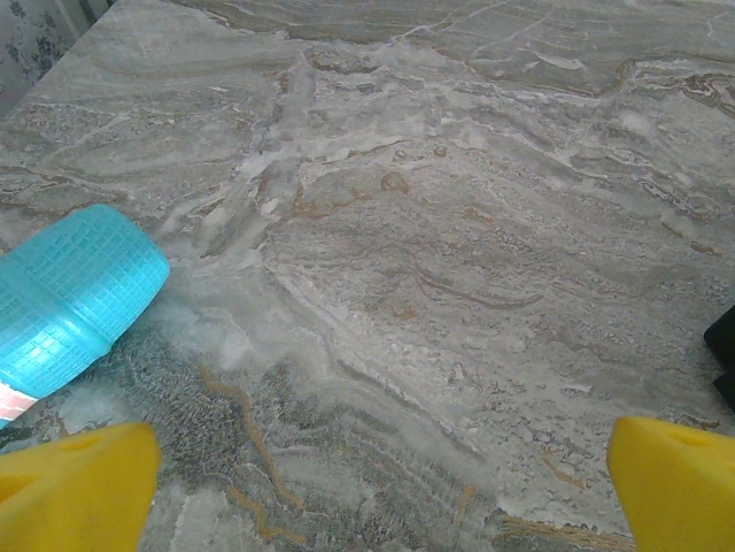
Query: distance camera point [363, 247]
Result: 19.8 cm
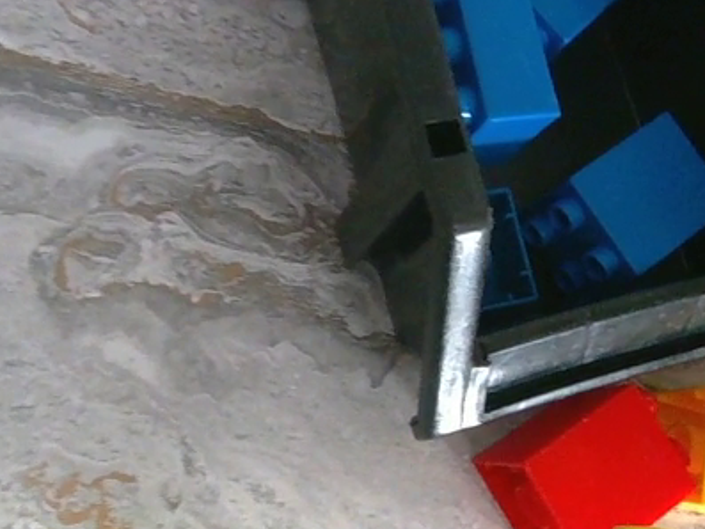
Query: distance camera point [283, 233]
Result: 20.1 cm
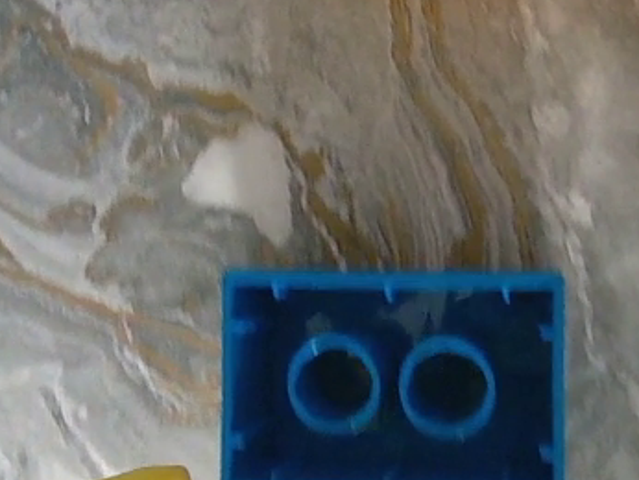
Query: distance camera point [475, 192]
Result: 11.8 cm
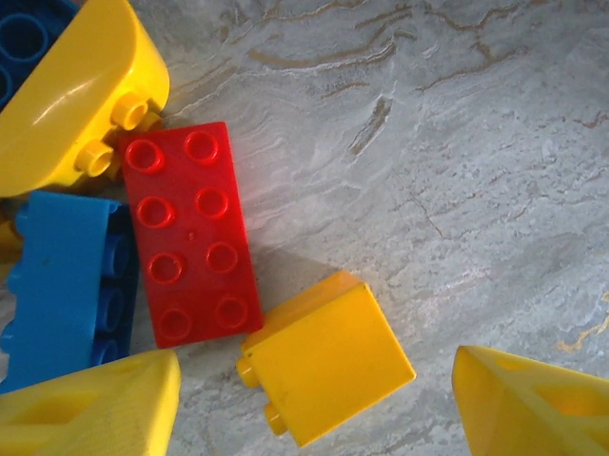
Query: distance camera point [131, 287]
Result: 12.2 cm
